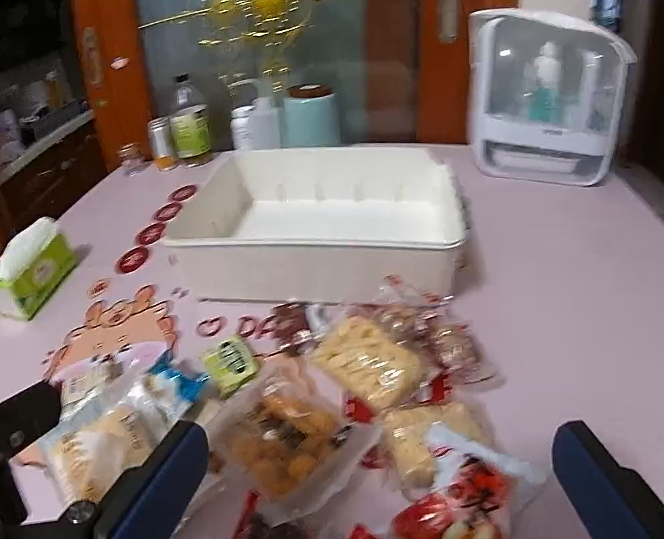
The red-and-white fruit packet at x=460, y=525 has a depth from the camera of 7.6 in.
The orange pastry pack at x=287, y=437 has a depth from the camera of 10.4 in.
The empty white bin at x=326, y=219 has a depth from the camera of 22.6 in.
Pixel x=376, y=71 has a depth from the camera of 30.3 in.
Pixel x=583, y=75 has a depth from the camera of 20.3 in.
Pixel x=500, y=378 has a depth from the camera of 13.2 in.
